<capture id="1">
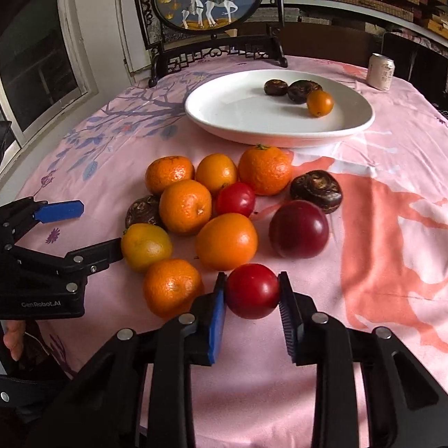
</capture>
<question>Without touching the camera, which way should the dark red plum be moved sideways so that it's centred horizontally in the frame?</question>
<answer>Left.</answer>
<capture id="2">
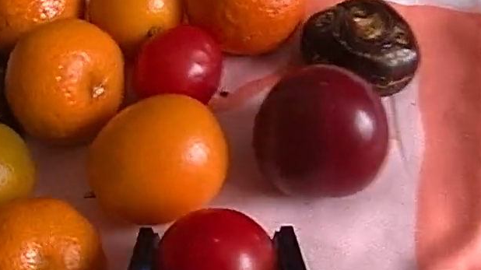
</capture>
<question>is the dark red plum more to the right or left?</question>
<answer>Right.</answer>
